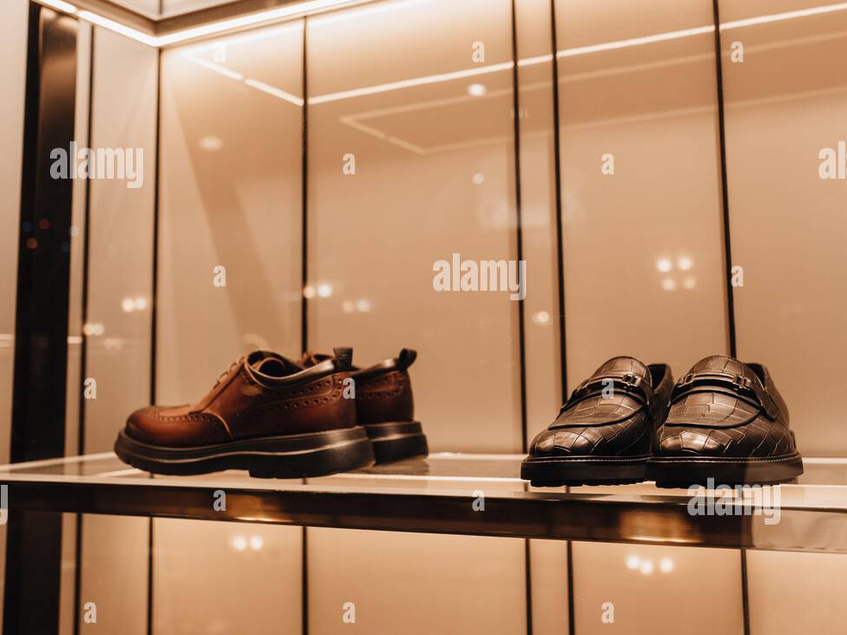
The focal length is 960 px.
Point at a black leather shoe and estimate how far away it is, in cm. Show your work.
Pixel: (725, 430)
Opposite edges: (647, 462), (787, 412)
Size in pixels = √((787 − 647)² + (462 − 412)²) = 149 px
Actual size ≈ 14.8 cm
Depth = focal length × actual size / size in pixels = 960 × 14.8 / 149 = 95.4 cm
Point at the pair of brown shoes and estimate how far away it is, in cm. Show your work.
Pixel: (282, 419)
Opposite edges: (114, 443), (412, 404)
Size in pixels = √((412 − 114)² + (443 − 404)²) = 301 px
Actual size ≈ 37.6 cm
Depth = focal length × actual size / size in pixels = 960 × 37.6 / 301 = 119.9 cm
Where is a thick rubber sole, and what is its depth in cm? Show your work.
Pixel: (255, 454)
Opposite edges: (121, 458), (372, 452)
Size in pixels = √((372 − 121)² + (458 − 452)²) = 251 px
Actual size ≈ 30.7 cm
Depth = focal length × actual size / size in pixels = 960 × 30.7 / 251 = 117.4 cm
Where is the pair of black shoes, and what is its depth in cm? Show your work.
Pixel: (668, 430)
Opposite edges: (534, 441), (787, 420)
Size in pixels = √((787 − 534)² + (441 − 420)²) = 254 px
Actual size ≈ 25.8 cm
Depth = focal length × actual size / size in pixels = 960 × 25.8 / 254 = 97.5 cm
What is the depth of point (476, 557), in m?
1.433
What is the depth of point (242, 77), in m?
1.662
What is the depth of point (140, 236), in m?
1.708
